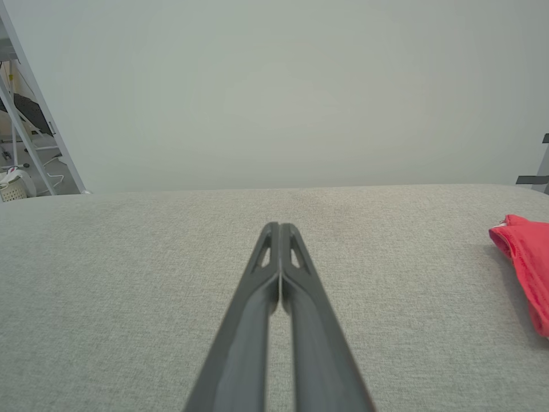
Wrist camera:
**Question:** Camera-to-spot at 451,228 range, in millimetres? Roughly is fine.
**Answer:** 328

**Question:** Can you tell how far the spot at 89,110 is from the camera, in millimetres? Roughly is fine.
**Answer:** 570

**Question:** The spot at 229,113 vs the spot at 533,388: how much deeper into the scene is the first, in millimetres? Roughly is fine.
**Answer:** 367

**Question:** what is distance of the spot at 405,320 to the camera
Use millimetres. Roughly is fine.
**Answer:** 226

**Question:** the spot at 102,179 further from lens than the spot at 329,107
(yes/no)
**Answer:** Yes.

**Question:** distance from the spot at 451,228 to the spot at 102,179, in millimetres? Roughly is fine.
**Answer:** 694

